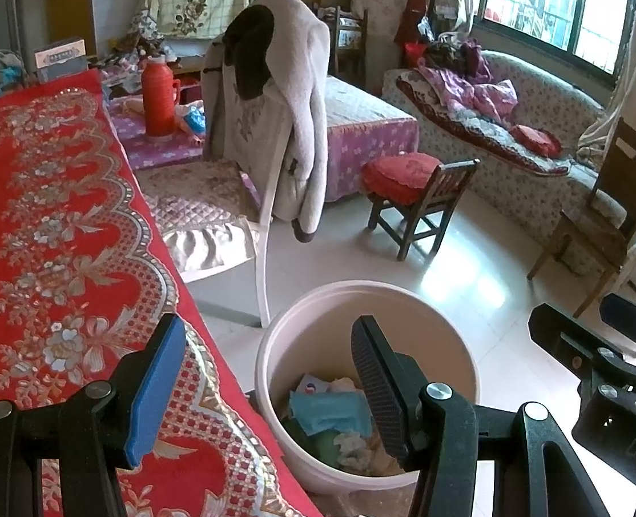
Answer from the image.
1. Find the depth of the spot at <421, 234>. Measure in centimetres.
153.0 centimetres
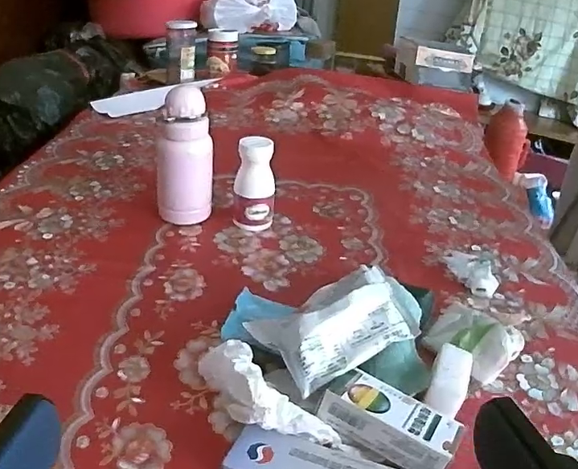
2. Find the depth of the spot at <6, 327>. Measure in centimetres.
40.7 centimetres
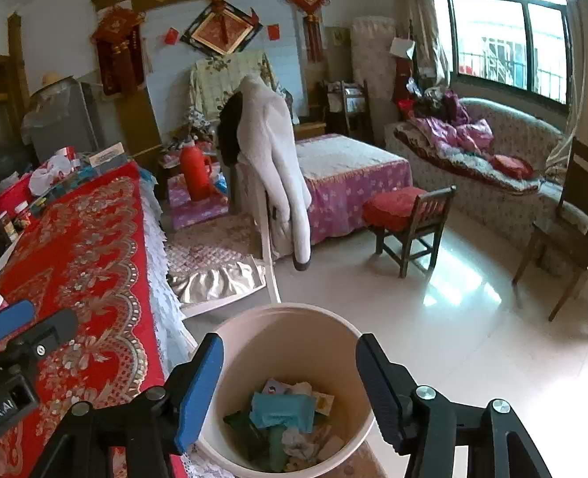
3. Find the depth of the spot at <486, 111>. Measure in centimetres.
187.1 centimetres
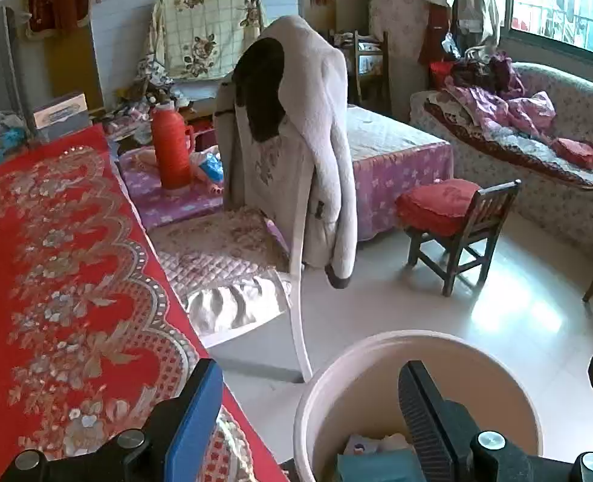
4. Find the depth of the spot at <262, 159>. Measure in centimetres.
93.0 centimetres
